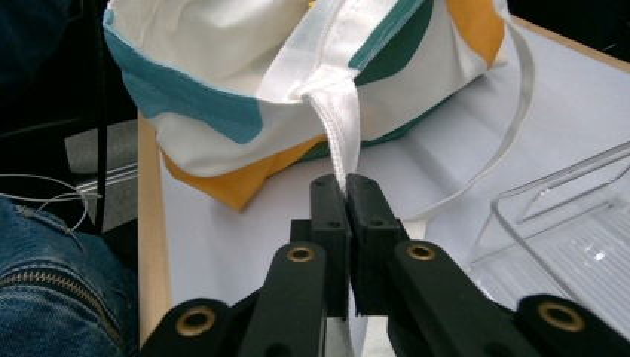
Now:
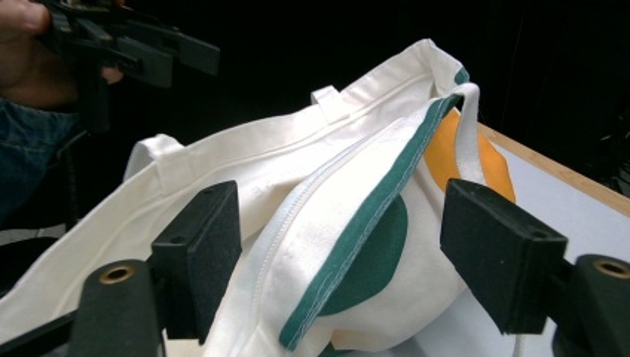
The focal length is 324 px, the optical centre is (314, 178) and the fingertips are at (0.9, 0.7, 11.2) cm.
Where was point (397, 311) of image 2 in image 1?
[402, 95]
